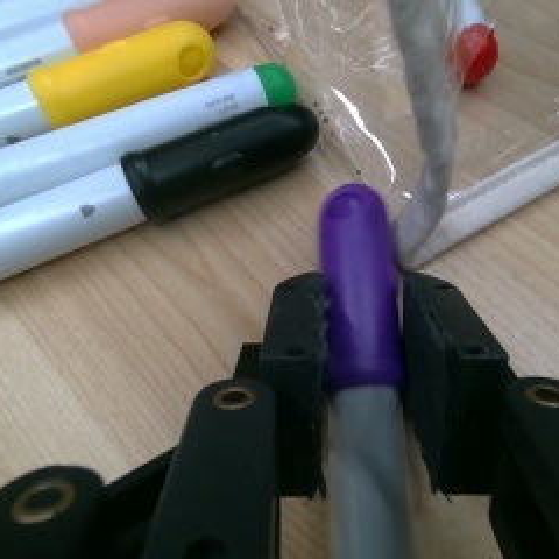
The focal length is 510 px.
Input: Before I do anything, I need to know how wide the purple-capped marker at (352, 222) is. Measure in mm. Roughly is fine. Say it as you would aloud.
Output: thirteen millimetres
Input: depth from camera for the purple marker at (364, 373)
Measure in mm. Roughly is fine. Say it as you would aloud.
Output: eighty-four millimetres
